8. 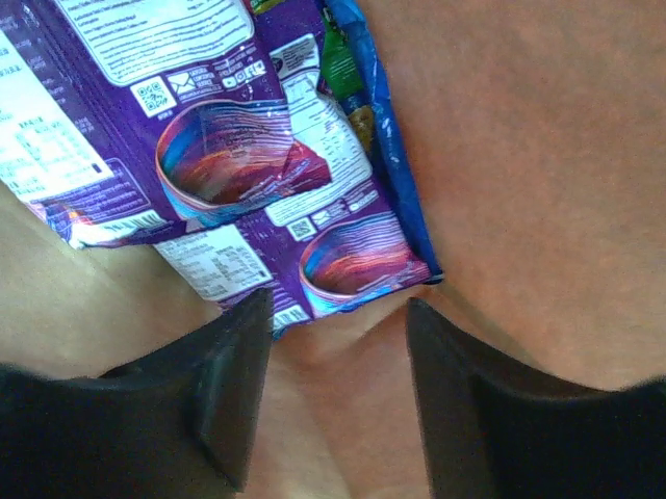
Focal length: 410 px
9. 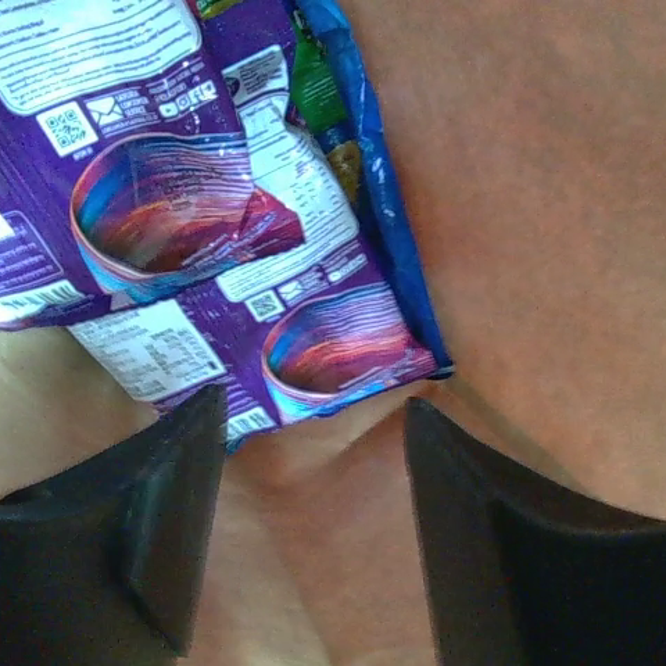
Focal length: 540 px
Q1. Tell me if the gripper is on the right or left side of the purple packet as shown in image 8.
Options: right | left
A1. right

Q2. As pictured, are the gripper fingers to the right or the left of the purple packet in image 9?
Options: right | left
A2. right

